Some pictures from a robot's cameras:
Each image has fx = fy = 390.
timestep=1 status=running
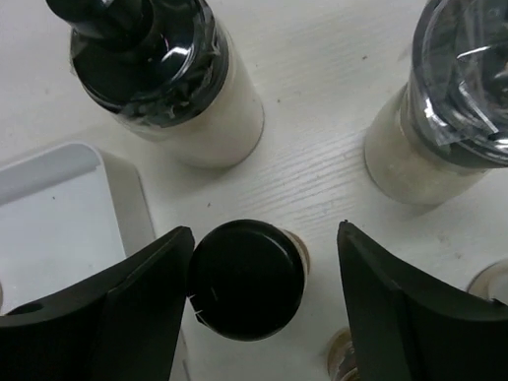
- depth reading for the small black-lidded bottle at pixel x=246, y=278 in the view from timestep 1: 13.0 centimetres
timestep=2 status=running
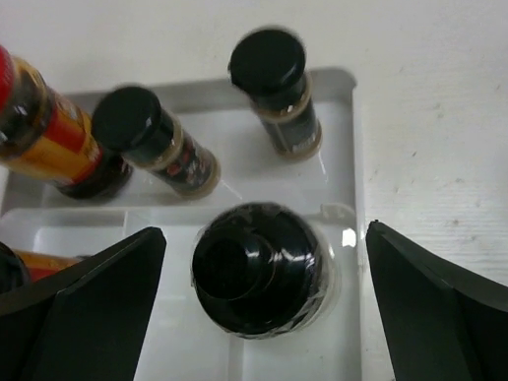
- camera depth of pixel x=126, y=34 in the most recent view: 37.2 centimetres
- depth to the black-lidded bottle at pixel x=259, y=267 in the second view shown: 13.2 centimetres
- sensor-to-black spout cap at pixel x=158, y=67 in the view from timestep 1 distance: 13.8 centimetres
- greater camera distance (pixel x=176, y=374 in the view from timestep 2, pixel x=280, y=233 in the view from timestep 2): pixel x=176, y=374 in the view from timestep 2
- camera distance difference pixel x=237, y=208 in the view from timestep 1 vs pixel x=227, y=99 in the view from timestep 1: 7.4 centimetres
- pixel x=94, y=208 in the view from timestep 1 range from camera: 25.5 centimetres
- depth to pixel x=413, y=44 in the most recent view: 29.7 centimetres
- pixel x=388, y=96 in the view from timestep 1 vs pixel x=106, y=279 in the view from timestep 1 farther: pixel x=388, y=96 in the view from timestep 1
